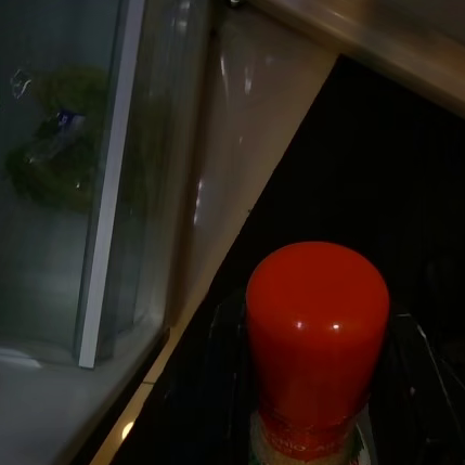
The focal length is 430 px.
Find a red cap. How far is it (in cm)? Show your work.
Pixel: (315, 299)
Endpoints: (251, 353), (380, 347)
Apparent size = sqrt((380 - 251)**2 + (353 - 347)**2) = 129 px
Real size ~ 2.3 cm
Distance = focal length * real size / apparent size = 430 * 2.3 / 129 = 7.7 cm
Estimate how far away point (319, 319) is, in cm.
7.0
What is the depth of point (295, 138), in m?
0.63
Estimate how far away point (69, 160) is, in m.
0.44
